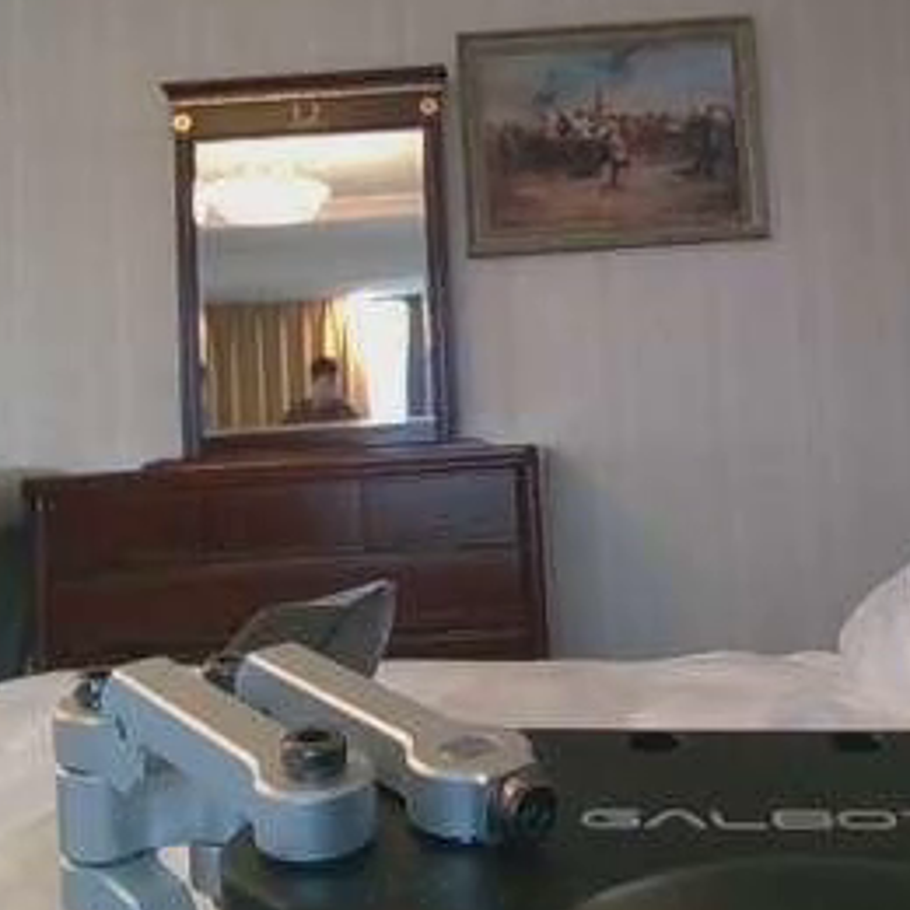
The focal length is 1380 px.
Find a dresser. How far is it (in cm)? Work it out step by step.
Position in the image: (292, 551)
Endpoints: (33, 557), (548, 550)
Apparent size = √((548 − 33)² + (557 − 550)²) = 515 px
Physical size ≈ 110.8 cm
Depth = focal length × physical size / apparent size = 1380 × 110.8 / 515 = 296.9 cm
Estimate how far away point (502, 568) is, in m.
2.933
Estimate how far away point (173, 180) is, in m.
3.438
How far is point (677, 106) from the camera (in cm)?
349.3
